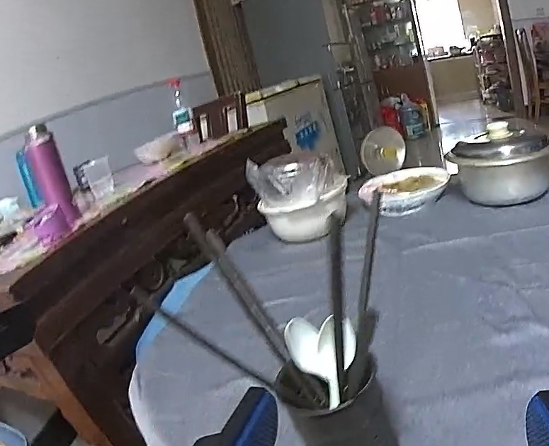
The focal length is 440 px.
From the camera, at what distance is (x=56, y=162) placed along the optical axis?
74.3 centimetres

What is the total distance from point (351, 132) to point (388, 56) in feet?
6.72

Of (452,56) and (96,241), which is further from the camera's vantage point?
(452,56)

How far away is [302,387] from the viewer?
0.33 metres

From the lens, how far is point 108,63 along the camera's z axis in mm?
2018

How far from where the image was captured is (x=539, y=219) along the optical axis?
2.045ft

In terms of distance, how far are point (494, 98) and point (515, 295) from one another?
4.96 meters

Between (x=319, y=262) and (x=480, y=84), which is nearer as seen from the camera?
(x=319, y=262)

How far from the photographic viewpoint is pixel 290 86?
2401 mm

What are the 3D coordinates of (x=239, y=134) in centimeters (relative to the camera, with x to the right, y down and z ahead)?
(-10.4, -24.7, 120.8)

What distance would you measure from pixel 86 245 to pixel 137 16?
6.693 ft

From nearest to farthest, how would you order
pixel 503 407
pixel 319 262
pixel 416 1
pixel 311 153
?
1. pixel 503 407
2. pixel 319 262
3. pixel 311 153
4. pixel 416 1

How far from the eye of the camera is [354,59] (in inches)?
149.43

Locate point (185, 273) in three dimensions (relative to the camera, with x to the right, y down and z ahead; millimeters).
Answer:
(-183, 97, 868)

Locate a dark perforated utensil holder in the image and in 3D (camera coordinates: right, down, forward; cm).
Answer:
[350,423], at (4.8, 13.8, 27.6)

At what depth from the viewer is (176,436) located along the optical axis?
442 mm

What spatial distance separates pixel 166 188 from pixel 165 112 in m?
1.72

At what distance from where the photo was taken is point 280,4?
121.20 inches
